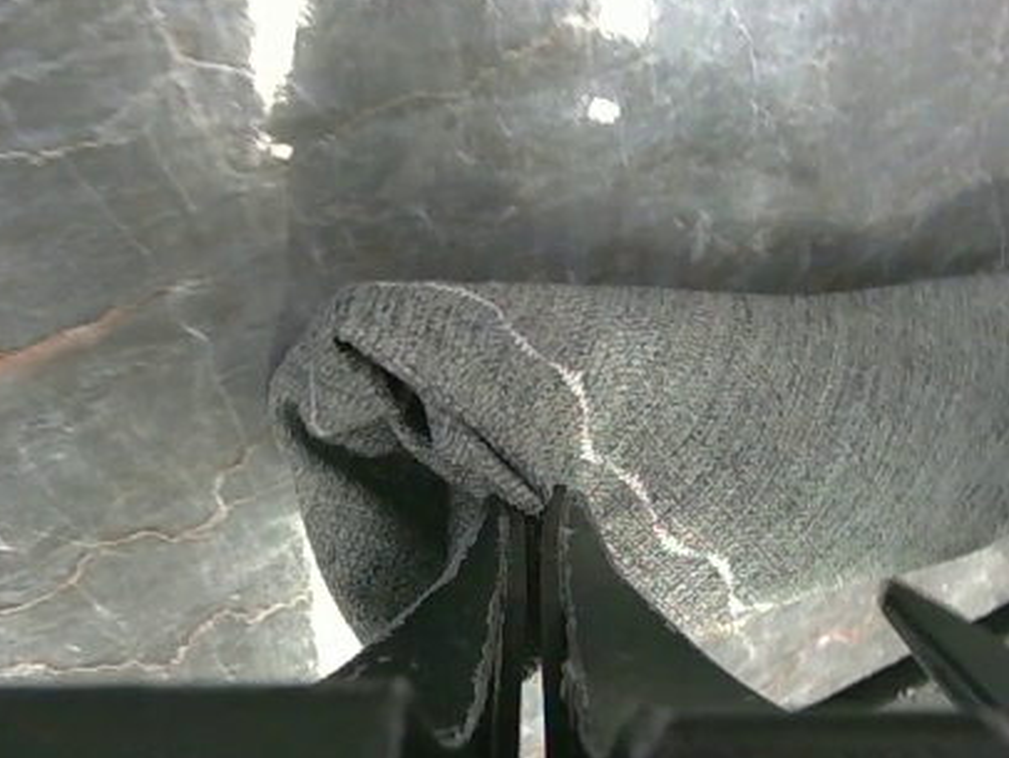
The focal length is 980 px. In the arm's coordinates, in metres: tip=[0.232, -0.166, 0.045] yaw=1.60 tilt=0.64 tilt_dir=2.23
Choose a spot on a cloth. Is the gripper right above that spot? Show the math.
Cloth: pixel (764, 448)
Where the gripper would land: (428, 399)
Error right in the image ≈ 0.045 m
Error up in the image ≈ -0.004 m
Image right, in the arm's axes = (cos(yaw), sin(yaw)) = (cos(1.60), sin(1.60)) = (-0.029, 1.000)
Image up, in the arm's axes = (-sin(yaw), cos(yaw)) = (-1.000, -0.029)
Move = error right * image right + error up * image up = 0.045 * (-0.029, 1.000) + (-0.004) * (-1.000, -0.029) = (0.003, 0.045) m
Goal = tip + move = (0.232, -0.166) + (0.003, 0.045) = (0.235, -0.121) m
Distance to move = sqrt(0.003^2 + 0.045^2) = 0.045 m
Lined up (within 0.02 m)? 0.045 >= 0.02, so no
